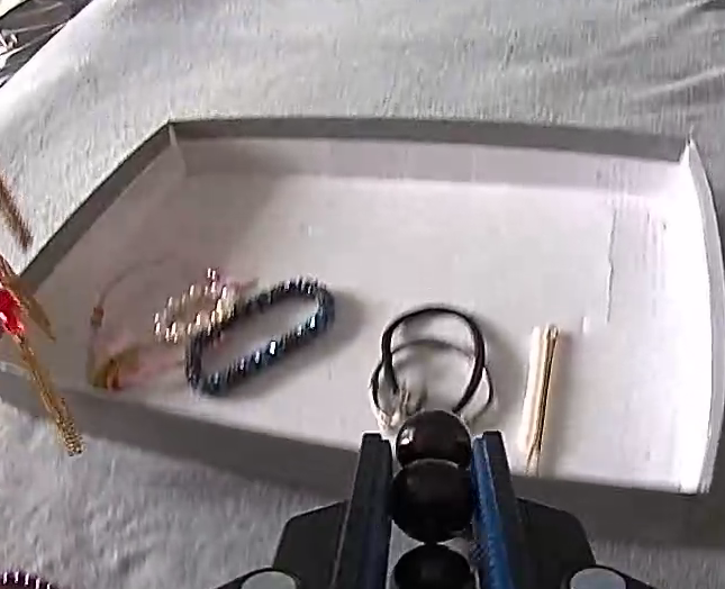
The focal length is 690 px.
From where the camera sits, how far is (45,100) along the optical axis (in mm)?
517

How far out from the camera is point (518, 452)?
0.231m

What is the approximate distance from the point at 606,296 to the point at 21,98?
50.0 cm

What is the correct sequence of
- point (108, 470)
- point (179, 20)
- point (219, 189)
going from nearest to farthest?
1. point (108, 470)
2. point (219, 189)
3. point (179, 20)

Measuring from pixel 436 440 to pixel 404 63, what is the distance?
0.404m

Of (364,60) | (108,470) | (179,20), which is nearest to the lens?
(108,470)

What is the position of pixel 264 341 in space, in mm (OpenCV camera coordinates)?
(-42, 20, 293)

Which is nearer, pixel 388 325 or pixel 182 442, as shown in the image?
pixel 182 442

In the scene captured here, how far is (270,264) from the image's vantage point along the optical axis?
0.329 m

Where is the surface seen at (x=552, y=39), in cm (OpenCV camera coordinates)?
(13.9, -19.0, 47.7)

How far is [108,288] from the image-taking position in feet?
1.100

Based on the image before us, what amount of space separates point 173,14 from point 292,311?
44.9cm

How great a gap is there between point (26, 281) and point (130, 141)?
185 mm

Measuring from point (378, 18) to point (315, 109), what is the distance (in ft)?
0.504

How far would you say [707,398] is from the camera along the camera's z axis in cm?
19.5

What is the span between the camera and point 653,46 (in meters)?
0.450

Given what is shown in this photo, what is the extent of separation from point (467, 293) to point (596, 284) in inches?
2.18

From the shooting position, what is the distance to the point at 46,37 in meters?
1.435

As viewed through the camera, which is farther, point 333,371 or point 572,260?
point 572,260

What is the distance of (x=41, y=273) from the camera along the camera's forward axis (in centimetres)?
30.7

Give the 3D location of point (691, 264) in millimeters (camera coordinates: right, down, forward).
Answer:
(134, -12, 261)

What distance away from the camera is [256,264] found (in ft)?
1.084
